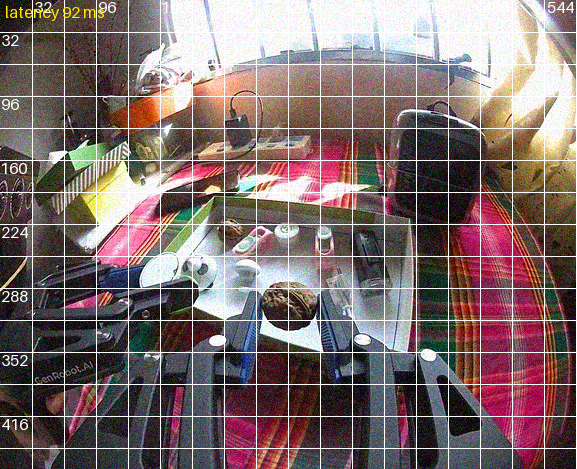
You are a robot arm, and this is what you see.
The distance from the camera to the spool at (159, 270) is 12.5 centimetres.
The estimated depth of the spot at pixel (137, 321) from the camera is 9.0 centimetres.
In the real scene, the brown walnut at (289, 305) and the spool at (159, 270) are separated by 8.6 centimetres, point to point.
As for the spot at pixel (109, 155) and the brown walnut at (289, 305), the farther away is the spot at pixel (109, 155).
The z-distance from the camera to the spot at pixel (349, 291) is 18.5 centimetres.
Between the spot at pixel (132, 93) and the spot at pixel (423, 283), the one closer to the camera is the spot at pixel (423, 283).
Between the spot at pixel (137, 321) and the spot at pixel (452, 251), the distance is 29.0 centimetres.
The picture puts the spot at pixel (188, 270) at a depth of 21.3 centimetres.
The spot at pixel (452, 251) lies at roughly 20.2 centimetres from the camera.
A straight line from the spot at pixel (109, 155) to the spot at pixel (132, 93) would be 19.3 centimetres long.
